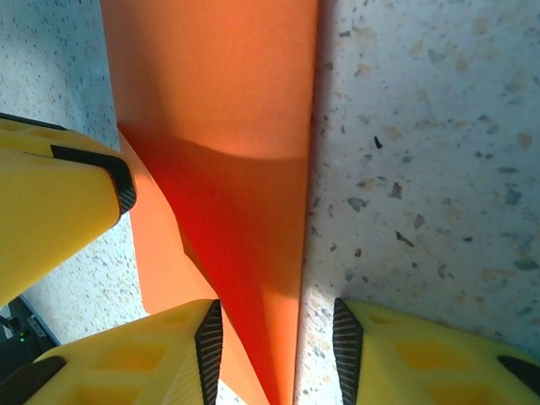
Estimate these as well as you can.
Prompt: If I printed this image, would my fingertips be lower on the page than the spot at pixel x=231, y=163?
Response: Yes.

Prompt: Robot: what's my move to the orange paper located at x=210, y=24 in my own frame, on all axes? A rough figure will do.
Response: Move 2 cm to the left, 7 cm up and 3 cm forward.

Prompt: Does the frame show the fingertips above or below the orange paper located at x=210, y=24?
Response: In the frame, the fingertips are below the orange paper located at x=210, y=24.

